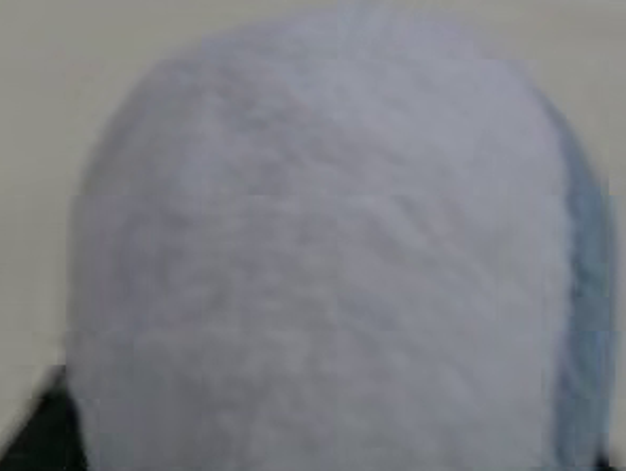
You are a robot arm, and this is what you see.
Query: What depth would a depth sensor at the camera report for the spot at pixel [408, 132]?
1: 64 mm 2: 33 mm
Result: 1
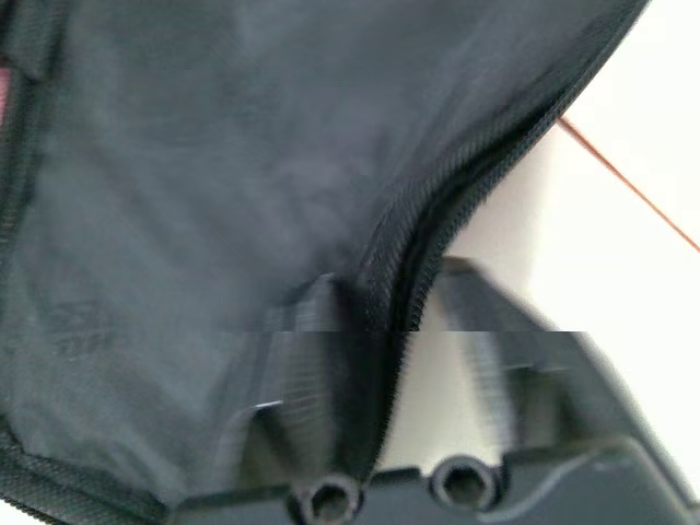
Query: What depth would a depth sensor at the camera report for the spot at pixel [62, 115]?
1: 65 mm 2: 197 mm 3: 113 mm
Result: 3
